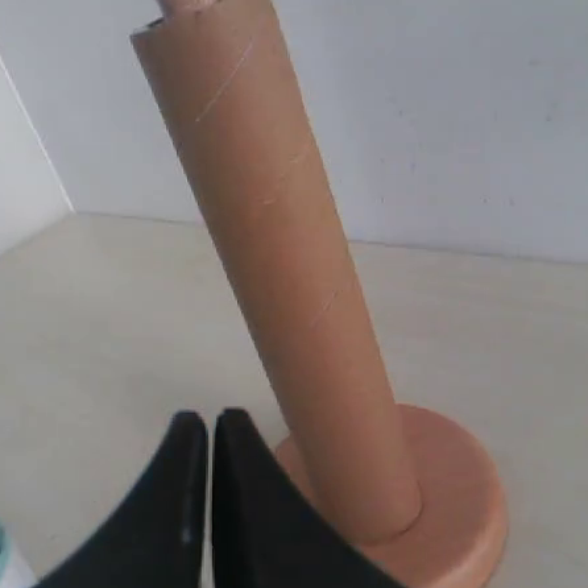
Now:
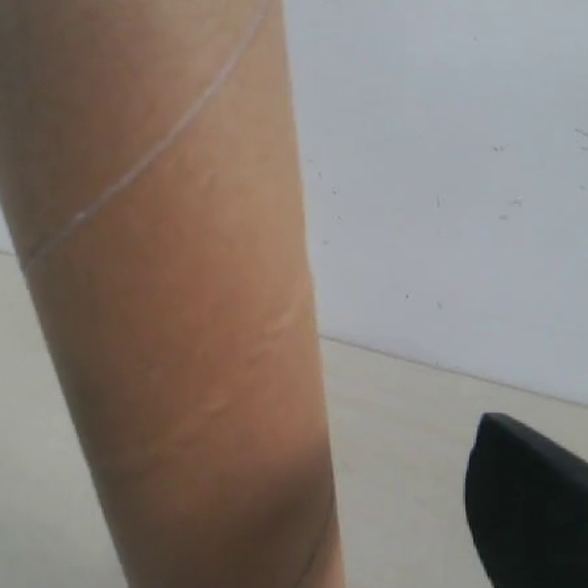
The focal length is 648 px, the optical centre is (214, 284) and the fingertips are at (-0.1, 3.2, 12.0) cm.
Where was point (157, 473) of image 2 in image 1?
[248, 240]
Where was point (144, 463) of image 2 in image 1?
[241, 235]
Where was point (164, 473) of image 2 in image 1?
[251, 240]
